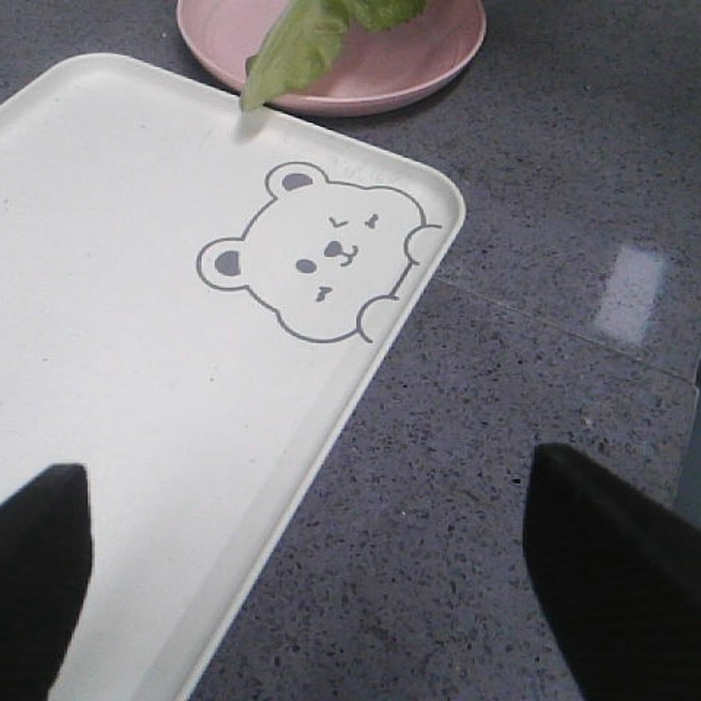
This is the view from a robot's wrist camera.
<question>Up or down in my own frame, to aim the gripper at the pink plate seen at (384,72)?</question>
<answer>up</answer>
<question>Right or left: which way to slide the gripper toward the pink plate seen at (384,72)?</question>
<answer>right</answer>
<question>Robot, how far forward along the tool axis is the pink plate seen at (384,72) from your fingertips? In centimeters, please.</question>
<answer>about 38.7 centimeters</answer>
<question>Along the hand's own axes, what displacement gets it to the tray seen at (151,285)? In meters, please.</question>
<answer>left: 0.072 meters, then down: 0.043 meters, then forward: 0.237 meters</answer>
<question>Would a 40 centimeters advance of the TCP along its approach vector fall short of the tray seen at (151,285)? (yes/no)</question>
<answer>no</answer>
